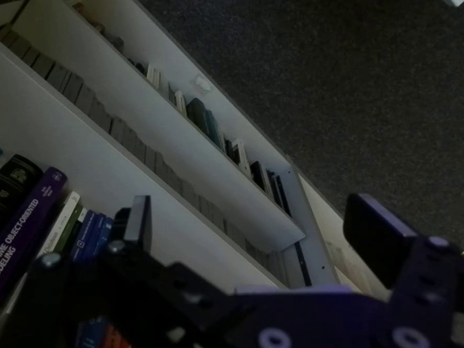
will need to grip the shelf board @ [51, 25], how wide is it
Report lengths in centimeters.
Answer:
Roughly 12.3 centimeters.
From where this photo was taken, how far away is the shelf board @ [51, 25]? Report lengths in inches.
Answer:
Roughly 32.1 inches.
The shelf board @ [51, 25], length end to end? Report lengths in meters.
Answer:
Roughly 0.956 meters.
